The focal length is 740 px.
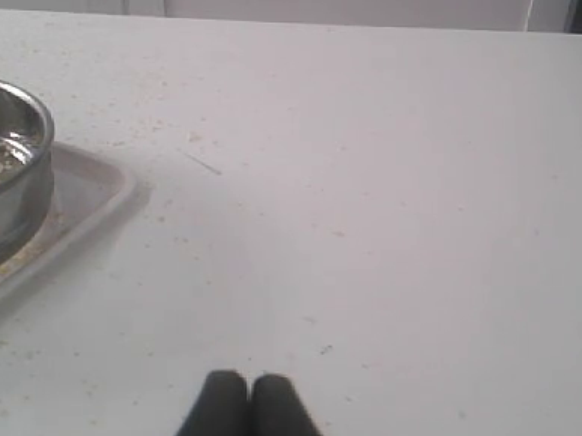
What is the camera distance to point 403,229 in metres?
0.440

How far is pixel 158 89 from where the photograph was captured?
0.591 m

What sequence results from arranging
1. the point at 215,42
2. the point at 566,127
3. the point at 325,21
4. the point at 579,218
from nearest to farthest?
the point at 579,218, the point at 566,127, the point at 215,42, the point at 325,21

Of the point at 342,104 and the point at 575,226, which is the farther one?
the point at 342,104

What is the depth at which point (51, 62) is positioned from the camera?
2.066 feet

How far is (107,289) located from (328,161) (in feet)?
0.601

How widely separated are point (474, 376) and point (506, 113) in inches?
10.85

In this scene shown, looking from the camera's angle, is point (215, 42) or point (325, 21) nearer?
point (215, 42)

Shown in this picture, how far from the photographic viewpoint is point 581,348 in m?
0.364

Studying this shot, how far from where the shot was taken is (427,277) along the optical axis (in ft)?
1.323

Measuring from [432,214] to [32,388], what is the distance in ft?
0.818

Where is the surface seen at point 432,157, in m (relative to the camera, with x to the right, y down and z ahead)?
(0.095, -0.041, 0.509)

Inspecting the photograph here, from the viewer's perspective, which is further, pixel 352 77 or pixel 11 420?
pixel 352 77

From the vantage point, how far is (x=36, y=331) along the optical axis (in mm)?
360

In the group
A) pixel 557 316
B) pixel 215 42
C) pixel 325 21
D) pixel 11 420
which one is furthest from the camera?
pixel 325 21

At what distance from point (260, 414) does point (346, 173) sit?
0.396 m

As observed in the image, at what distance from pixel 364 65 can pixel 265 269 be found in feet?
0.940

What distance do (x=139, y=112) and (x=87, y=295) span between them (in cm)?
21.1

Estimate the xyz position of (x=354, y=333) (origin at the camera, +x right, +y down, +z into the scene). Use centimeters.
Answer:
(3.1, 5.7, 36.6)

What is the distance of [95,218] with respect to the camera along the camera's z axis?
0.438m

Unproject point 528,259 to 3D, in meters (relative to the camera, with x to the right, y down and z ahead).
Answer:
(0.131, 0.023, 0.420)

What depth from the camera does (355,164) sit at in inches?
19.60

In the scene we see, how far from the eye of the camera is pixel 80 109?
55.9 cm
